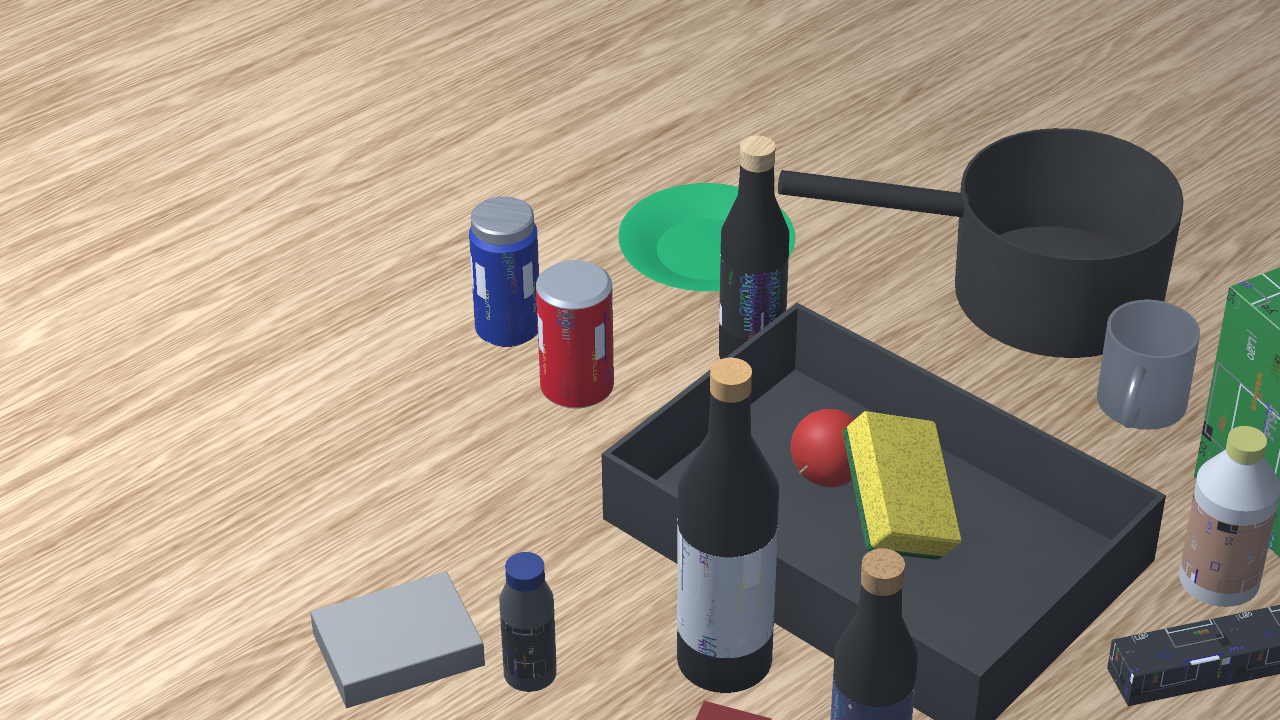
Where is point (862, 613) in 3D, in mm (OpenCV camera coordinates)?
(157, 179, 1789)

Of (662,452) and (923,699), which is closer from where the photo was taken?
(923,699)

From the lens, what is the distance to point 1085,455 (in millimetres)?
2081

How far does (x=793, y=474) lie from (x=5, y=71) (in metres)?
1.015

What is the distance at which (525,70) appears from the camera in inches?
104.29

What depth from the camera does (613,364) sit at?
224.5 cm

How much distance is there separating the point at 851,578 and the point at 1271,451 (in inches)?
14.03

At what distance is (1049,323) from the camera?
2267mm

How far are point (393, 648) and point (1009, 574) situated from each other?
508 millimetres

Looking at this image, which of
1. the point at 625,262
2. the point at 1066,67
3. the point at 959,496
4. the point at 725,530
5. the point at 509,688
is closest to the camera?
the point at 725,530

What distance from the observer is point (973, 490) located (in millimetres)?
2155

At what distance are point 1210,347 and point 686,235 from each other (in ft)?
1.649

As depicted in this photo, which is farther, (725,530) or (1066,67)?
(1066,67)

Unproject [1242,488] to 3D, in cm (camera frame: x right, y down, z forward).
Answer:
(47.2, 10.1, 198.1)

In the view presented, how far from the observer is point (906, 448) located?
6.855 ft

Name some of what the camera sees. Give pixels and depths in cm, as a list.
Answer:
- jar [504,271]: 224.3 cm
- bottle [727,545]: 188.0 cm

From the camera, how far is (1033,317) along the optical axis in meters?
2.269

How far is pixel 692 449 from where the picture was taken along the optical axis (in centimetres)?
219.3
